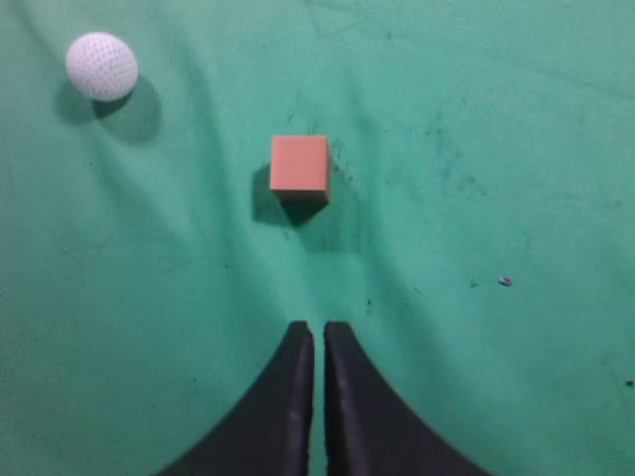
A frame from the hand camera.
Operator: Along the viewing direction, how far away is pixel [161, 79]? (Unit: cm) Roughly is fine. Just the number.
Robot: 32
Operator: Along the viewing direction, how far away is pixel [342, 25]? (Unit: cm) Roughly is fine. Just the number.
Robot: 32
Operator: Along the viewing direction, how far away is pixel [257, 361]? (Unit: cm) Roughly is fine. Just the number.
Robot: 28
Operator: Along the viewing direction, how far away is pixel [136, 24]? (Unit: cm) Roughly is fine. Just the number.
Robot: 33
